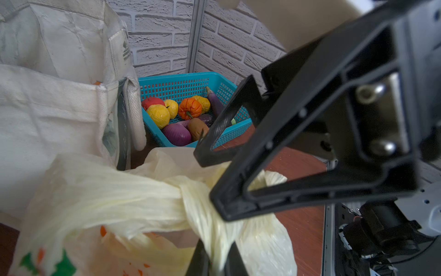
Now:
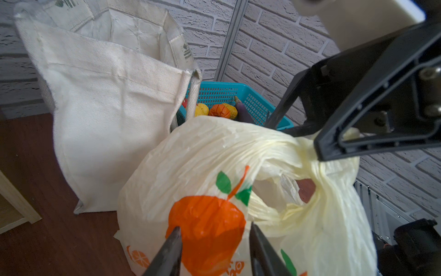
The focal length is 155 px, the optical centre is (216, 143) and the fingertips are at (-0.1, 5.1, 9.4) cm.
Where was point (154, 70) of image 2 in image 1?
[59, 90]
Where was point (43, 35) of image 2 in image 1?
out of view
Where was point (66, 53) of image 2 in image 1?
out of view
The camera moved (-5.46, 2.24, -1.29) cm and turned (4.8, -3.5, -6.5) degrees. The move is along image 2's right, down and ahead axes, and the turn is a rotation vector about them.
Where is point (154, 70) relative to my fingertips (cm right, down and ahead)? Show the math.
Same point in image 1: (59, 90)
Lens distortion: small
With the camera's turn undone = (59, 90) rotated by (-4.8, 3.5, 6.5) degrees = (87, 91)
Shift in x = 87 - 154 = -67 px
Pixels from centre = 87 - 216 = -129 px
Depth = (focal length * move right - pixels from centre * move ahead) / shift = (155 * (-5.46) - (-129) * (-1.29)) / (-67) = (-846.3 - 166.41) / (-67) = -1012.71 / (-67) = 15.1 cm
Right of the camera ~ -6.1 cm
Down from the camera ~ -6.6 cm
Offset = (right, down, depth) - fingertips = (-6.1, -6.6, 15.1) - (-0.1, 5.1, 9.4) = (-6.0, -11.7, 5.7) cm
Is that point where the fingertips would close? no
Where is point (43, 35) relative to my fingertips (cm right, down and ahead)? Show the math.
Same point in image 1: out of view, so can't triangulate
Depth by eye ~ 11.8 cm
Right of the camera ~ -13.2 cm
Down from the camera ~ -7.7 cm
Offset = (right, down, depth) - fingertips = (-13.2, -7.7, 11.8) - (-0.1, 5.1, 9.4) = (-13.1, -12.8, 2.4) cm
Is that point where the fingertips would close? no
